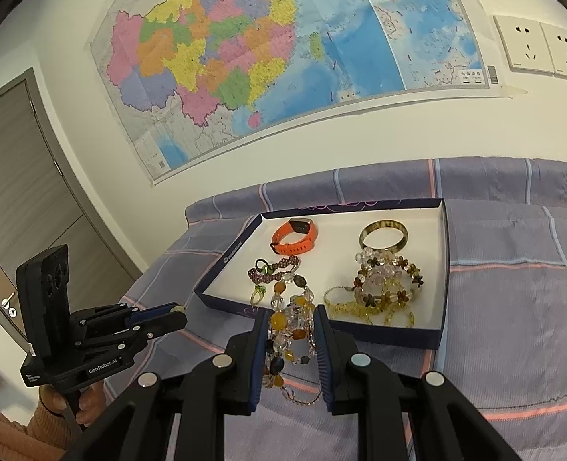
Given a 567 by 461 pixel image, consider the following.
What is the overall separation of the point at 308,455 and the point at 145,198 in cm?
96.6

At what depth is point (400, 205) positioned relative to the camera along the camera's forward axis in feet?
0.961

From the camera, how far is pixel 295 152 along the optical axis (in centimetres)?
44.7

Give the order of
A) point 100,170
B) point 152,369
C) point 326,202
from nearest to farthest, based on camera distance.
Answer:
point 152,369 → point 326,202 → point 100,170

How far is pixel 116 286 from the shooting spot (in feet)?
3.991

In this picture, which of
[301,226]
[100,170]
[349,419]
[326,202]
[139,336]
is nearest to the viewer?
[349,419]

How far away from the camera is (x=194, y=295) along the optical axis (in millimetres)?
357

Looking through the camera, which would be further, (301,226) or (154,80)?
(154,80)

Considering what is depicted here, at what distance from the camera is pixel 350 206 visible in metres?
0.334

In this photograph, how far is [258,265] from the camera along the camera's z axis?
1.162 ft

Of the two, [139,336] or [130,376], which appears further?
[130,376]

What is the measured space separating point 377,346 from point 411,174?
271 mm

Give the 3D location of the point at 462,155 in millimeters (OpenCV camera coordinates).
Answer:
(272, -123, 292)

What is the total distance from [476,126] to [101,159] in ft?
4.175

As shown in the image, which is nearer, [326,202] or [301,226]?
[301,226]

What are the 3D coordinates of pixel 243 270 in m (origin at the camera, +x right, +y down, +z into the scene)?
(-0.060, 0.059, 0.358)

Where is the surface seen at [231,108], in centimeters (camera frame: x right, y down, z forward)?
(-10.4, -24.5, 44.3)

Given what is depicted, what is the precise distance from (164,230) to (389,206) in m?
0.895

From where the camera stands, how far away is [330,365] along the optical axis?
7.1 cm

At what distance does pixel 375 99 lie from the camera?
31.6 centimetres

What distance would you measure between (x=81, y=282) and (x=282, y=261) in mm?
1389

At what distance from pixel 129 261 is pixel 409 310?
154.1cm

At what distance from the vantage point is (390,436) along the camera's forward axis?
0.038m
